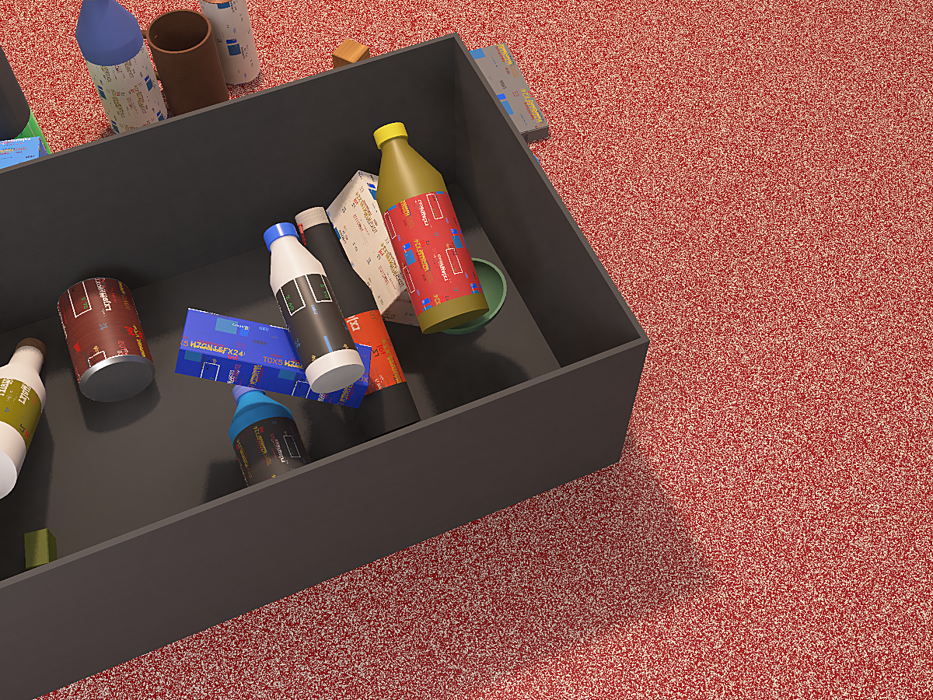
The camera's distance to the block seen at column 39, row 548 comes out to 38.9 inches.
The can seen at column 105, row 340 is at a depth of 41.5 inches.
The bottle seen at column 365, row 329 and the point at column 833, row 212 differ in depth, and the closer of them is the bottle seen at column 365, row 329.
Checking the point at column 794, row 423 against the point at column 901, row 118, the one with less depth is the point at column 794, row 423.
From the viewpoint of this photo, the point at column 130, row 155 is 40.4 inches away.
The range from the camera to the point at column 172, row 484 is 41.4 inches.
